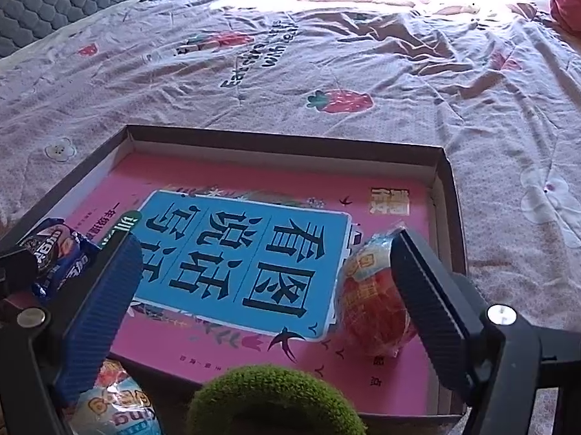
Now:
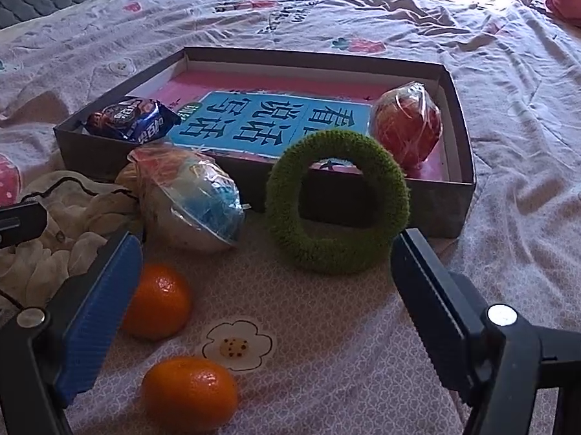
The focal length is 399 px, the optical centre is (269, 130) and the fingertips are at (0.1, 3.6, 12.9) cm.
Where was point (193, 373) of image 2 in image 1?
out of view
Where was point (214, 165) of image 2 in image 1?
[125, 384]
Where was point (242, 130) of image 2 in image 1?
[181, 271]
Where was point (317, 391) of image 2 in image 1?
out of view
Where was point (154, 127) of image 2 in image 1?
[77, 269]
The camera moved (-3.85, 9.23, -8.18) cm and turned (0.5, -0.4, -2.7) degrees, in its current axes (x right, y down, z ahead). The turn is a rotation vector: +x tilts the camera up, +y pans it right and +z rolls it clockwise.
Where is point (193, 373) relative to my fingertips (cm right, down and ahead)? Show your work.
In image 1: out of view, so can't triangulate
Depth by eye ≈ 13.1 cm
Right of the camera ≈ -2.9 cm
Down from the camera ≈ 9.4 cm
Offset = (right, down, depth) − fingertips = (-2.9, 9.4, 13.1) − (0.1, 3.6, 12.9) = (-3.0, 5.8, 0.2) cm
Is that point where the fingertips would close? no
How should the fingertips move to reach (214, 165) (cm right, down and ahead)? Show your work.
In image 1: (125, 384)
Lens distortion: too large to triangulate
Depth by eye ≈ 22.0 cm
Right of the camera = (x − centre x) × depth / focal length = (214 − 269) × 22.0 / 399 = -3.0 cm
Down from the camera = (y − centre y) × depth / focal length = (165 − 130) × 22.0 / 399 = 1.9 cm
Offset = (right, down, depth) − fingertips = (-3.0, 1.9, 22.0) − (0.1, 3.6, 12.9) = (-3.1, -1.7, 9.1) cm
Is that point where the fingertips would close? no
